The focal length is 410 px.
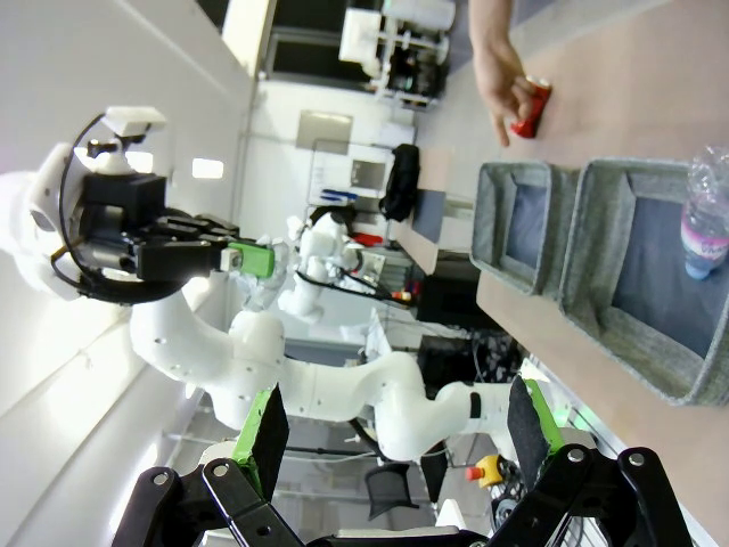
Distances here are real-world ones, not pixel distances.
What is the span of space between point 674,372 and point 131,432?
128.98 inches

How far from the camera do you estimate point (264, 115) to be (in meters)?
4.969

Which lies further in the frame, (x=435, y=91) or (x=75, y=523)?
(x=435, y=91)

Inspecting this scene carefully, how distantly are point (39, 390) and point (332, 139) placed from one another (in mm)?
4469

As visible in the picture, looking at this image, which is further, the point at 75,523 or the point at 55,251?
the point at 75,523

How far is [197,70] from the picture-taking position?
10.456 feet

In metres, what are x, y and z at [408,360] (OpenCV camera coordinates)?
(0.099, 0.159, 0.880)

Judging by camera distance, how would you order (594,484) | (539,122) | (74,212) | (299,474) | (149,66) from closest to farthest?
(594,484) < (74,212) < (539,122) < (149,66) < (299,474)

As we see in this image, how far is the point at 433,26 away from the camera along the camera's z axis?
13.445ft

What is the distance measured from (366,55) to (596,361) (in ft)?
15.483

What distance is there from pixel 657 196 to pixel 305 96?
5.193 metres

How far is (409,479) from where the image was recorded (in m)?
2.723

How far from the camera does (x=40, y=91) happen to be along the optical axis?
138.2 centimetres

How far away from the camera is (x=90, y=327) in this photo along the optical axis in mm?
2120

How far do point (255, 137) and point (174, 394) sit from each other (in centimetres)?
330.1

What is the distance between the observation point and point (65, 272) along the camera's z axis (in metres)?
0.307

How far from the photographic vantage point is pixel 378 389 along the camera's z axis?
82.9 centimetres

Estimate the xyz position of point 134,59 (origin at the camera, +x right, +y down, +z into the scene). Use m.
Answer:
(-1.481, -1.478, 2.166)

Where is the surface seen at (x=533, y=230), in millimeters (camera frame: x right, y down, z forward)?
(331, -107, 758)

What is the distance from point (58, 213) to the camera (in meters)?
0.272

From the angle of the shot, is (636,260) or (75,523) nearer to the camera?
(636,260)

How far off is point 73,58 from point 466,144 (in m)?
3.068

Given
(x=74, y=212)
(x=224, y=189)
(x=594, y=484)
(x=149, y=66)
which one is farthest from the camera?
(x=224, y=189)
